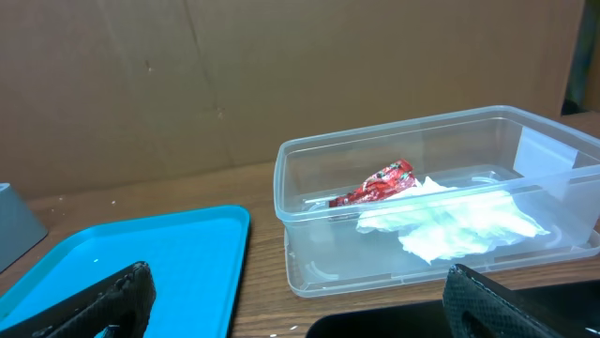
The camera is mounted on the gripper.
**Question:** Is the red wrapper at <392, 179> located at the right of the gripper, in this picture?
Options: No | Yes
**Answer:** Yes

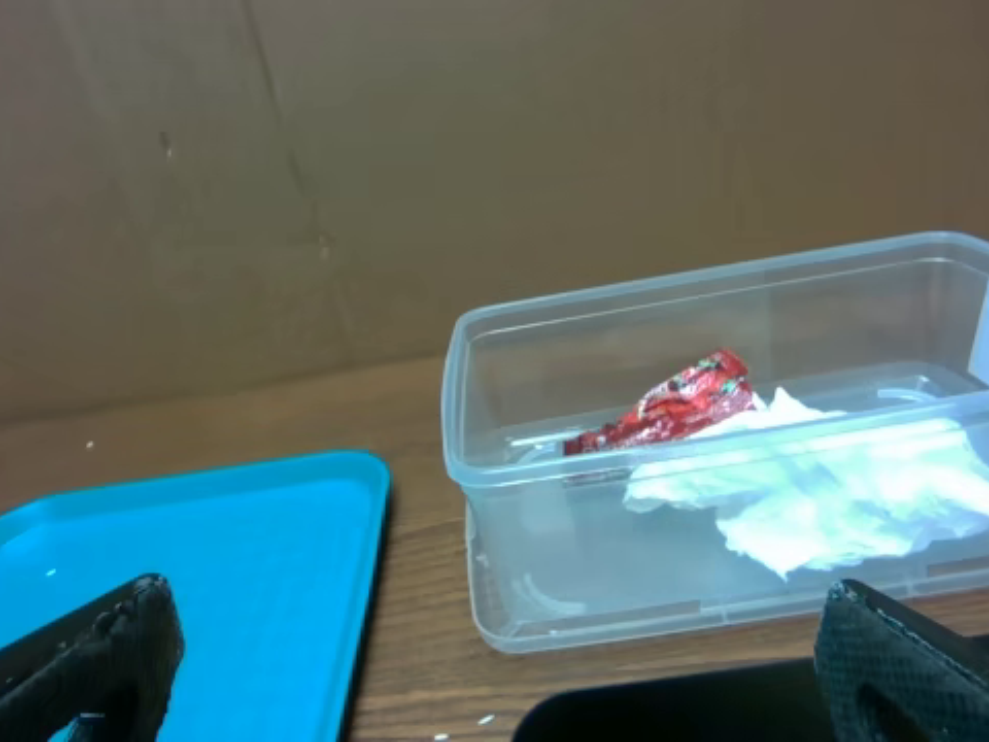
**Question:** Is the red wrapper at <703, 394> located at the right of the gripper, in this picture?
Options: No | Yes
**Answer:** Yes

